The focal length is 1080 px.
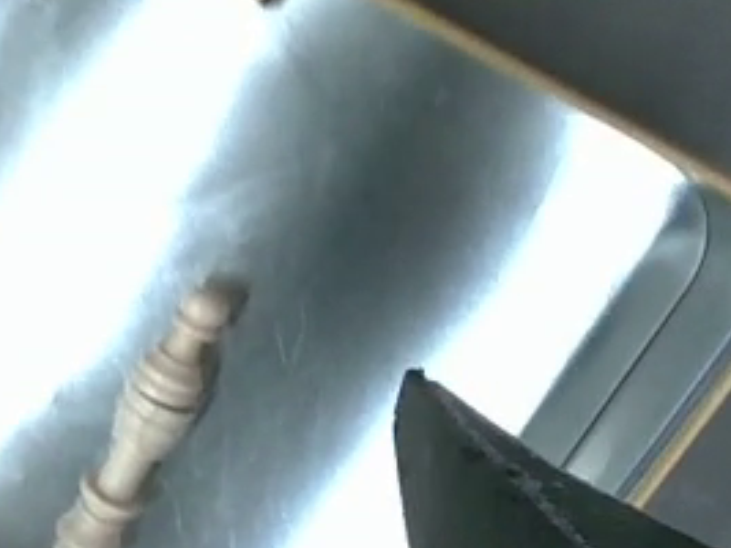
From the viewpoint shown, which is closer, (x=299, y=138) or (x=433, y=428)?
(x=433, y=428)

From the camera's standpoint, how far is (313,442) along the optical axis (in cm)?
26.4

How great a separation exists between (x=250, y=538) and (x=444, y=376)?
0.208 feet

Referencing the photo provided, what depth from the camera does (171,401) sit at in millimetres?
246

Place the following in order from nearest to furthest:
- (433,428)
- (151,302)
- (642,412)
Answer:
(433,428) < (642,412) < (151,302)

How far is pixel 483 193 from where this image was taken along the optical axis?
0.832 ft

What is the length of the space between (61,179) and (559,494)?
18.0 centimetres

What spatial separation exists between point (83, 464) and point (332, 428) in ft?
0.210

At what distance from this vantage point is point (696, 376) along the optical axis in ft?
0.725

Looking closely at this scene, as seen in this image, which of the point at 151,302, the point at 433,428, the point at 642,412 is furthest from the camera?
the point at 151,302

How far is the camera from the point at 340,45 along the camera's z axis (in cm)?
24.9

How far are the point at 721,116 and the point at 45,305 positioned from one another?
0.163m

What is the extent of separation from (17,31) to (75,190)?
0.134ft

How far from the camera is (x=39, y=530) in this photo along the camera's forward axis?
269mm

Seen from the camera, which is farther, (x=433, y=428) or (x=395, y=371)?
(x=395, y=371)

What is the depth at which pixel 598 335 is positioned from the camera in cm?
25.8

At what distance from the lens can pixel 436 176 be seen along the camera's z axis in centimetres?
25.3

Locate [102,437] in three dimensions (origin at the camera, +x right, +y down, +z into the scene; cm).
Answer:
(-6.6, 4.1, 26.5)

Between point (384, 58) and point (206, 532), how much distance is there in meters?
0.124

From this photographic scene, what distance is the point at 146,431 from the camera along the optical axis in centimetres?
24.7

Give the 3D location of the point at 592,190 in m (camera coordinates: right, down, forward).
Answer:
(0.050, -0.019, 0.253)

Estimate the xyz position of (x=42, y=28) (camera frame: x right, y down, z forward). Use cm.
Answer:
(-7.7, -5.9, 24.9)
